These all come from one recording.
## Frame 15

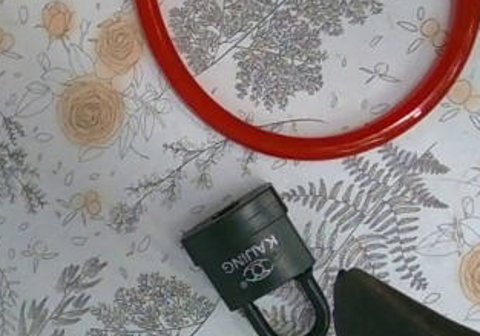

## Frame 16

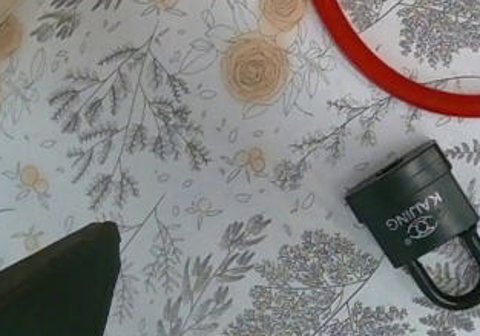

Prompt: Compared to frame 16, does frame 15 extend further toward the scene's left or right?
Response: Right.

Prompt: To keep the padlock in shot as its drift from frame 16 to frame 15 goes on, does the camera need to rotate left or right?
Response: Left.

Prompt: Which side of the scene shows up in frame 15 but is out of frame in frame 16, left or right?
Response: Right.

